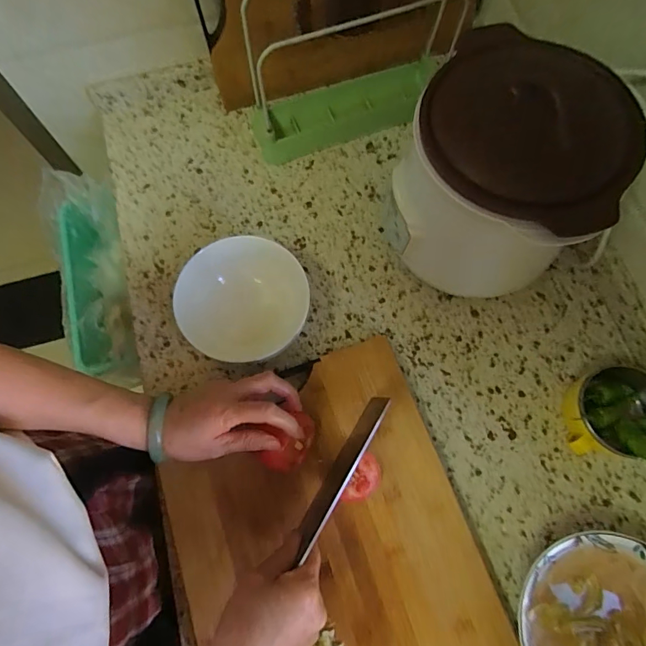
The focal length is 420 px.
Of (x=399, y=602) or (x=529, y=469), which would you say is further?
(x=529, y=469)

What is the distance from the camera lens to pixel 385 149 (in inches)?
24.51

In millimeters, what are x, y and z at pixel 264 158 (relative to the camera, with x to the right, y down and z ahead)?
(-86, -241, 616)

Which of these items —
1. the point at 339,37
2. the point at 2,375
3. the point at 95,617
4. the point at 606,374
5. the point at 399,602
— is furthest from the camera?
the point at 339,37

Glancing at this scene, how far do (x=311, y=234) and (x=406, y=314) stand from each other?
0.552ft

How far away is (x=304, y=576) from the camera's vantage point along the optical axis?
0.339 m

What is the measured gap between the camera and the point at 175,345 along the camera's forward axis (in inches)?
20.68

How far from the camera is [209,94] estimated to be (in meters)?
0.652

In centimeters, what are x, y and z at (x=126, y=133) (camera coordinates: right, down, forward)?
(-29.7, -28.6, 62.8)

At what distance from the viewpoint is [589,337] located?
0.526 metres

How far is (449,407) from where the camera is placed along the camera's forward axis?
0.504m

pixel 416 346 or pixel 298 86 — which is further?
pixel 298 86

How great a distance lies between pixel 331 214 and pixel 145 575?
46.7cm

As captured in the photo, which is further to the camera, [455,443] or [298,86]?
[298,86]

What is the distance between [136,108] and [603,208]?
0.639 metres

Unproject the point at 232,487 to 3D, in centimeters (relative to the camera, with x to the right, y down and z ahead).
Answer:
(-10.0, 18.0, 46.4)

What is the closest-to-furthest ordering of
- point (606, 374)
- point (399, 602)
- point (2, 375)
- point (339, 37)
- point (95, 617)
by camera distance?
point (95, 617)
point (2, 375)
point (399, 602)
point (606, 374)
point (339, 37)

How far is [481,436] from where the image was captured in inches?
19.47

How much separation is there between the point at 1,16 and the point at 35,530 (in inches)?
23.10

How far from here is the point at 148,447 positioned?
0.395m

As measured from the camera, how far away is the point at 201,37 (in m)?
0.572

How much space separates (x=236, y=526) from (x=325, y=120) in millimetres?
543

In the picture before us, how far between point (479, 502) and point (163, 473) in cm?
34.9
